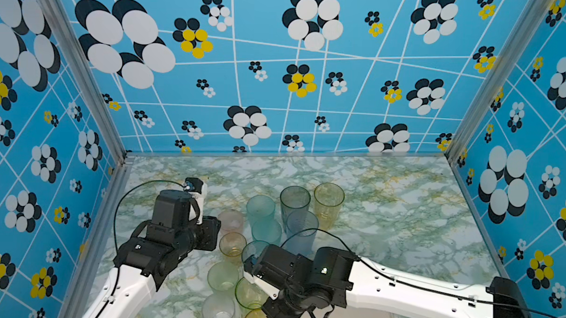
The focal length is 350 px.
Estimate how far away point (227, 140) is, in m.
1.234
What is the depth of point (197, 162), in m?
1.219
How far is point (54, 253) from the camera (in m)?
0.903
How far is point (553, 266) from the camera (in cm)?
84.3
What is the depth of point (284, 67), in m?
1.017
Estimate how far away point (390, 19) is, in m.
0.912
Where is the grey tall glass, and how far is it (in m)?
(300, 197), 0.947 m
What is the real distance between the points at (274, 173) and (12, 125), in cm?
72.6
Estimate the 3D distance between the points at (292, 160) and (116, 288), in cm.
82.2
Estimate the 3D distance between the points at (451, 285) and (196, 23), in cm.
84.6
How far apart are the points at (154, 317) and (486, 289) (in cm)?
73.7
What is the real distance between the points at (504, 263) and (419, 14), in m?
0.739
